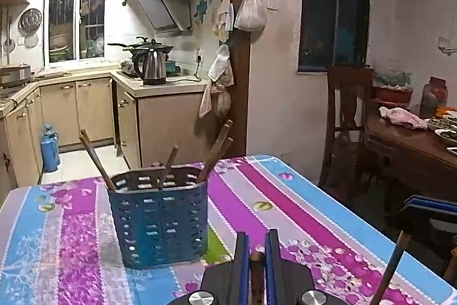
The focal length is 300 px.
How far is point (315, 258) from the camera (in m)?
0.498
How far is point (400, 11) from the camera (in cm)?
208.1
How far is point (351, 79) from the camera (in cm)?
205.8
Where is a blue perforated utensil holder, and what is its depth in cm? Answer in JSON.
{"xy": [161, 227], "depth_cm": 42.9}
